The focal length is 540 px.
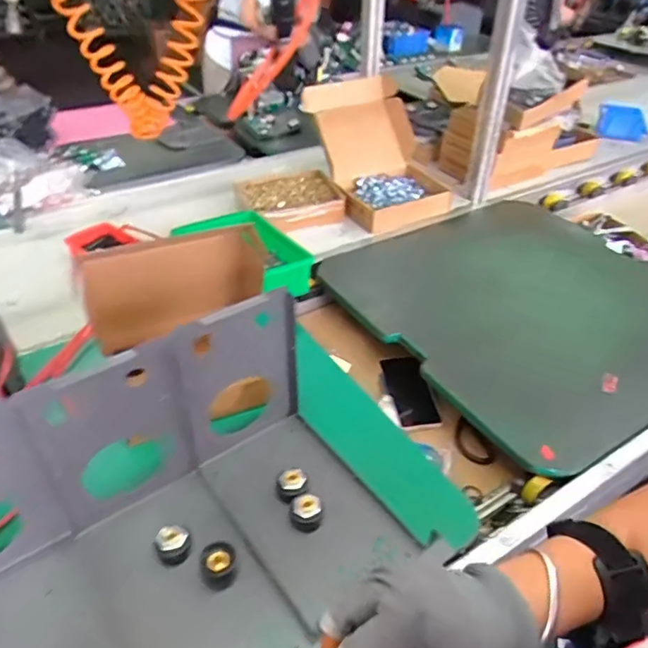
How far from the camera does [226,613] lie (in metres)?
0.540

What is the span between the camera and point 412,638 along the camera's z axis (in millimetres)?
287

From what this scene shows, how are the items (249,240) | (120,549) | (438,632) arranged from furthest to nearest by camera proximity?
(249,240)
(120,549)
(438,632)

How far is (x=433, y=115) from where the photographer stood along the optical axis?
1.377m

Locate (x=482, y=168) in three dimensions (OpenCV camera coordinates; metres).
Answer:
(0.367, -0.359, 1.253)

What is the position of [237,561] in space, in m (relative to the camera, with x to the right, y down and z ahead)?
(-0.092, 0.253, 0.577)

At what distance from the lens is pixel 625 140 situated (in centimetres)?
186.8

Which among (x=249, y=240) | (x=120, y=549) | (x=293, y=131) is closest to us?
(x=120, y=549)

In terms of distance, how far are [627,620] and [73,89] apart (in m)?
1.595

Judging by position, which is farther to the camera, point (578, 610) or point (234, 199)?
point (234, 199)

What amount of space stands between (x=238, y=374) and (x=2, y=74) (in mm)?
460

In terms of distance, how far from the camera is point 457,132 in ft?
4.254

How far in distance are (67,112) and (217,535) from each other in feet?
4.382

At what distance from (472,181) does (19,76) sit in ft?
3.892

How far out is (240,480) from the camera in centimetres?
65.6

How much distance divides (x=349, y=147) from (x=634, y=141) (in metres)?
1.249

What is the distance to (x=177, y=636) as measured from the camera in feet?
1.738

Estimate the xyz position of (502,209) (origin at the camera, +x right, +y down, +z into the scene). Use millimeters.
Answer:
(425, -274, 1290)

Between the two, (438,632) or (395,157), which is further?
(395,157)

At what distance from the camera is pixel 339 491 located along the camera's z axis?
644 mm

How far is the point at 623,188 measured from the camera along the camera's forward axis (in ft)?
5.388

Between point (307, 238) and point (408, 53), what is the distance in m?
1.385

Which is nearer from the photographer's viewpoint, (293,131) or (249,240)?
(249,240)
